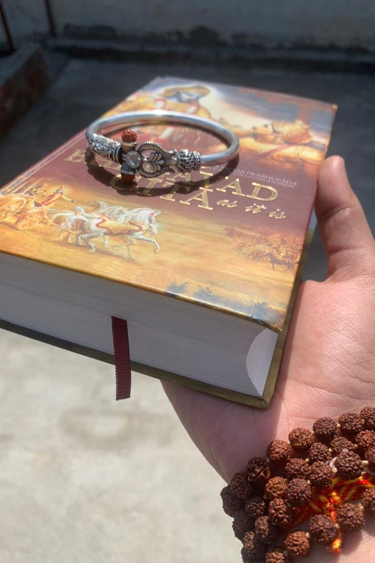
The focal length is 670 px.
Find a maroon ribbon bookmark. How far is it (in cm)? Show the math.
Position in the image: (121, 358)
Endpoints: (118, 318), (124, 398)
Apparent size = √((124 - 118)² + (398 - 318)²) = 80 px
Actual size ≈ 3.4 cm
Distance = focal length × actual size / apparent size = 670 × 3.4 / 80 = 28.5 cm
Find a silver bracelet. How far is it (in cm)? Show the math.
Position in the image: (153, 151)
Endpoints: (88, 142), (239, 148)
Apparent size = √((239 - 88)² + (148 - 142)²) = 151 px
Actual size ≈ 7.3 cm
Distance = focal length × actual size / apparent size = 670 × 7.3 / 151 = 32.4 cm
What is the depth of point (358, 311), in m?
0.320
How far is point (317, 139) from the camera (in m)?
0.375
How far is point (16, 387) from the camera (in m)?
0.430
